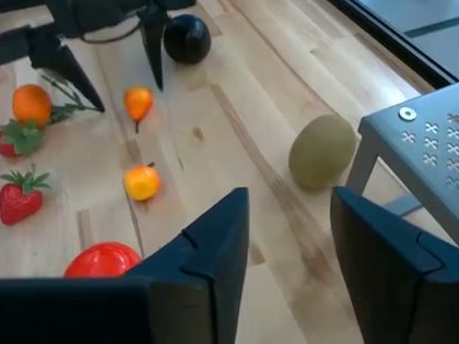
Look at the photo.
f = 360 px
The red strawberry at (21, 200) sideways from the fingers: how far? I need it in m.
0.209 m to the left.
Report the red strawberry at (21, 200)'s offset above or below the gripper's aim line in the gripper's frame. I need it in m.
0.089 m down.
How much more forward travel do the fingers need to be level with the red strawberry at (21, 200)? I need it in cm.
Approx. 16.0 cm.
